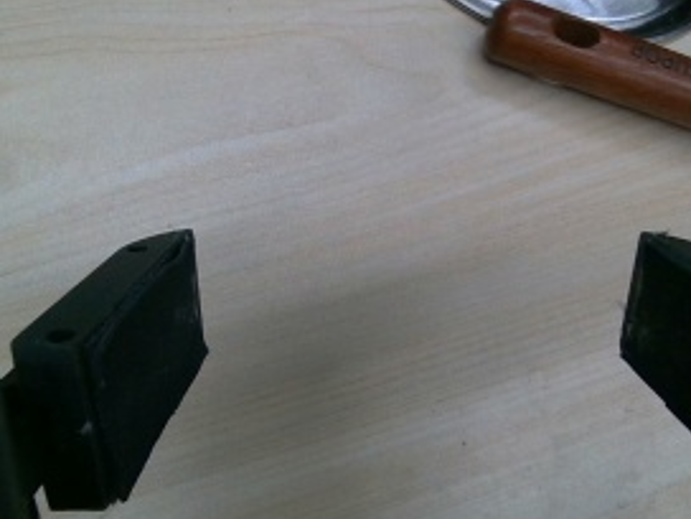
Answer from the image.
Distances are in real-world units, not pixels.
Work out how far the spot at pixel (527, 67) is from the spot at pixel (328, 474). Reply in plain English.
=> Around 12.6 centimeters.
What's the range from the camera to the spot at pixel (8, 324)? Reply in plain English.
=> That's 14.0 centimeters.
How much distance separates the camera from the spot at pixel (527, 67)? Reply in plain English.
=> Maybe 15.9 centimeters.
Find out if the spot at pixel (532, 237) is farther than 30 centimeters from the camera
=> No
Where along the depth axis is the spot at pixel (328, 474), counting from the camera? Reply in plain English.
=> About 14.0 centimeters from the camera.
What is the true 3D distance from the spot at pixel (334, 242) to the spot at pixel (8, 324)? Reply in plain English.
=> It comes to 8.3 centimeters.
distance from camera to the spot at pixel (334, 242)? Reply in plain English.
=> Depth: 15.2 centimeters.
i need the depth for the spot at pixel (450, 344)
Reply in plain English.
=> Estimated at 14.9 centimeters.
